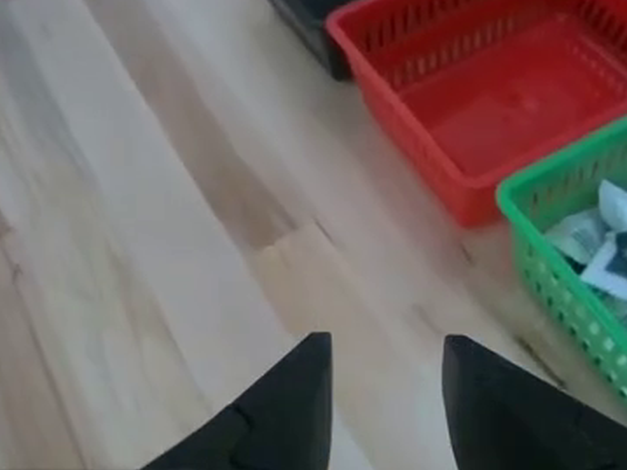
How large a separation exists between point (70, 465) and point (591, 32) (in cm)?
32.5

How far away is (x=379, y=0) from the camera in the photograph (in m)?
0.258

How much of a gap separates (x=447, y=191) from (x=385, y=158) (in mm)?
57

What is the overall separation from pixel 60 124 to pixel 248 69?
0.111 metres

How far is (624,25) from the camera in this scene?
0.919 ft

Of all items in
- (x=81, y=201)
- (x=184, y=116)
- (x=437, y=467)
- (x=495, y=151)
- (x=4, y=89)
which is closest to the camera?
(x=437, y=467)

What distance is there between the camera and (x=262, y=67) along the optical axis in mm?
327

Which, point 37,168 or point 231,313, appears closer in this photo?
point 231,313

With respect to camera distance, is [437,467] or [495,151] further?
[495,151]

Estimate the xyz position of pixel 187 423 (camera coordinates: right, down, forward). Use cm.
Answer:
(-5.1, 7.7, 23.0)

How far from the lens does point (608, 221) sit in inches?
8.46

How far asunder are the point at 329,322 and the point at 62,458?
4.83 inches

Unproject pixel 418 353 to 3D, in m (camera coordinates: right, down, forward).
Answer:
(0.044, 0.049, 0.231)

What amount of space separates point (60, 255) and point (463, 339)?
23.4cm

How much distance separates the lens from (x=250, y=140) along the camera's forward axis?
30.1 centimetres

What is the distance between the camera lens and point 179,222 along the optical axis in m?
0.281

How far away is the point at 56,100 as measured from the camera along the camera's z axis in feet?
1.105

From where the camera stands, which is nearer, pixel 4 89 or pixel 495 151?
pixel 495 151

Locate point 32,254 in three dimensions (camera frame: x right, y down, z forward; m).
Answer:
(-0.139, 0.010, 0.284)

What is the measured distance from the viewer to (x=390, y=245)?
25.9 cm

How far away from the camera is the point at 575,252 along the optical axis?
0.221 m

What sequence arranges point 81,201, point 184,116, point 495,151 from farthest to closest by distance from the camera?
point 184,116
point 81,201
point 495,151

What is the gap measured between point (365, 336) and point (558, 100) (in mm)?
157
